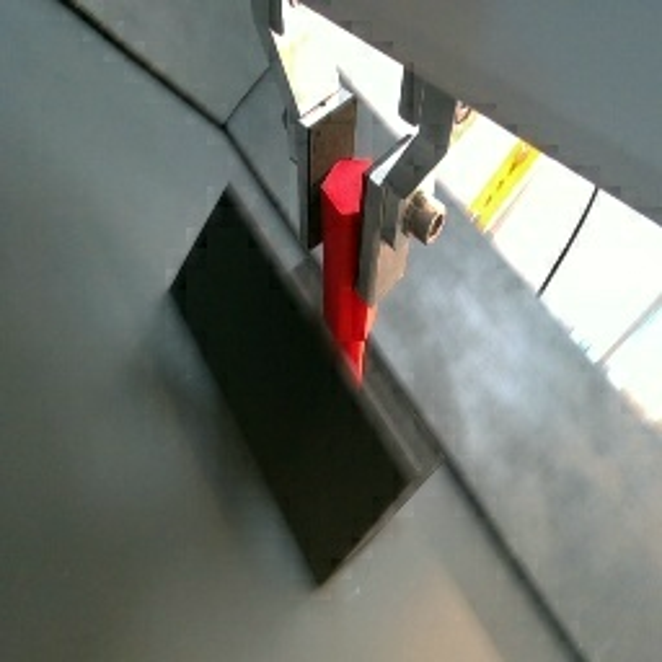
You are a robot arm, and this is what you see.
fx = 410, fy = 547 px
Between the point at <306, 562> and the point at <629, 425>, the one lying at greater depth is the point at <629, 425>.
In this image, the depth of the point at <505, 567> is roughly thirty centimetres.
Along the camera's viewing axis, the point at <650, 280> is forty-eight centimetres out.
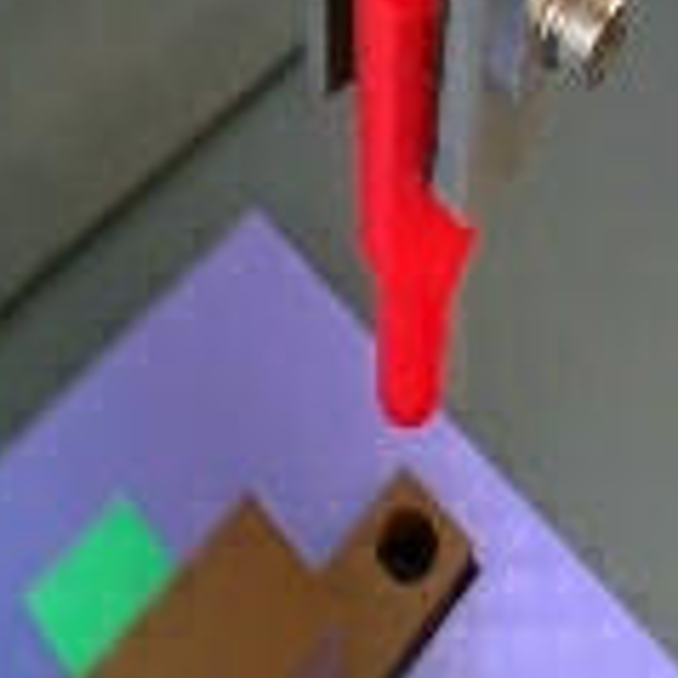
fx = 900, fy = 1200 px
Between the point at <207, 384> and the point at <225, 71>, the one lying at greater depth is the point at <225, 71>.
In this image, the depth of the point at <629, 390> is roughly thirty-seven centimetres.
Along the camera's viewing axis, the point at <287, 595> is nineteen centimetres out.
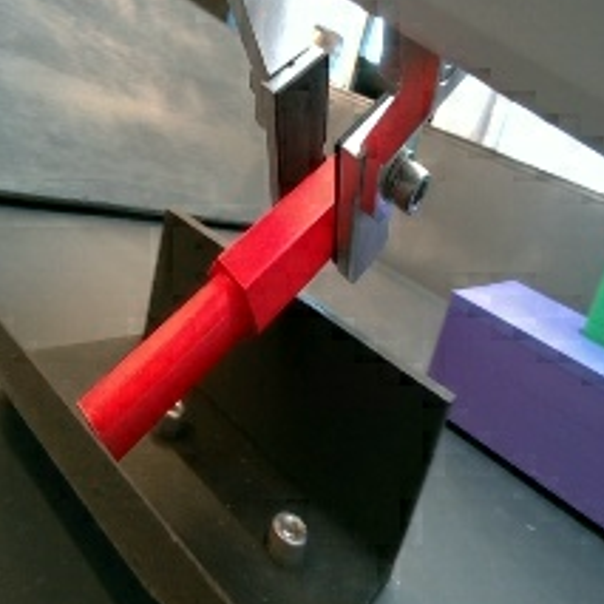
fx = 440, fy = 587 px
Between the point at <270, 344> and the point at <548, 526>, the one lying at greater depth is the point at <548, 526>.
In this image, the depth of the point at <191, 540> is roughly eleven centimetres.
Along the camera's viewing axis, the point at <245, 262> is thirteen centimetres out.
